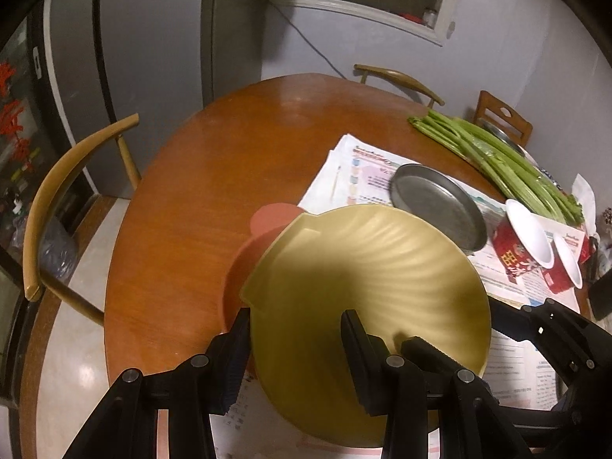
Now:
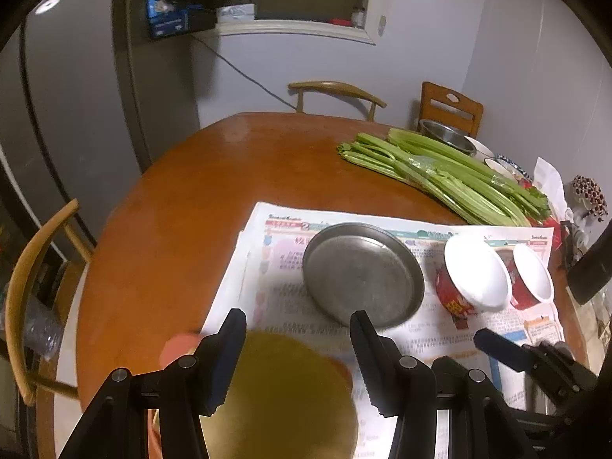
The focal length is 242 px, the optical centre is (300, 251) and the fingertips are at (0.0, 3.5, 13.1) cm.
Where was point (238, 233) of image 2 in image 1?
[328, 151]
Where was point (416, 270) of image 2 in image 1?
[480, 221]
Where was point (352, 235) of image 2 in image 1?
[427, 179]
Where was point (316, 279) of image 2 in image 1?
[402, 200]
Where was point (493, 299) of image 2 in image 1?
[540, 260]
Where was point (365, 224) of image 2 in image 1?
[439, 174]
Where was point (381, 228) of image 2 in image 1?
[452, 180]
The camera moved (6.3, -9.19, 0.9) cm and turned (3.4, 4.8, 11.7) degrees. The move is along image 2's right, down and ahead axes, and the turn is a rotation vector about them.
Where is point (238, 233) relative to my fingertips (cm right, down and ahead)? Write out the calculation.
Match in image 1: (328, 151)
Lens distortion: too large to triangulate
Estimated depth ≈ 29.3 cm
Right of the camera ≈ -7.7 cm
Down from the camera ≈ -2.2 cm
Offset = (right, down, depth) − fingertips = (-7.7, -2.2, 29.3) − (0.0, 3.5, 13.1) = (-7.7, -5.7, 16.2) cm
Between the fingers? no
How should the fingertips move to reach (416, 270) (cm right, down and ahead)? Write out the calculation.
Match in image 1: (480, 221)
Lens distortion: too large to triangulate
Estimated depth ≈ 26.1 cm
Right of the camera ≈ 13.6 cm
Down from the camera ≈ 2.2 cm
Offset = (right, down, depth) − fingertips = (13.6, 2.2, 26.1) − (0.0, 3.5, 13.1) = (13.6, -1.3, 13.0) cm
Between the fingers? no
